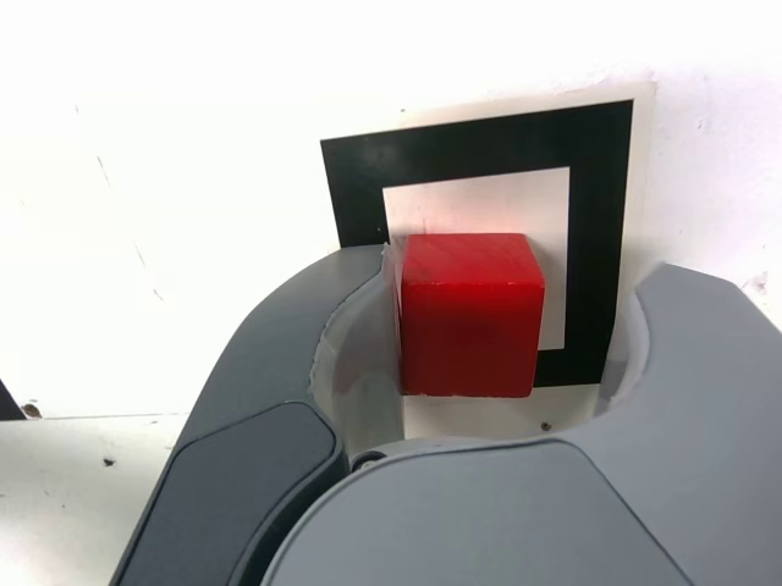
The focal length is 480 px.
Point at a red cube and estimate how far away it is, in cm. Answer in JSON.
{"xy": [473, 287], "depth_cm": 12.8}
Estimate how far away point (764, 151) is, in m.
0.147
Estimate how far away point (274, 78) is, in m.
0.149
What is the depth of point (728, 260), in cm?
16.3
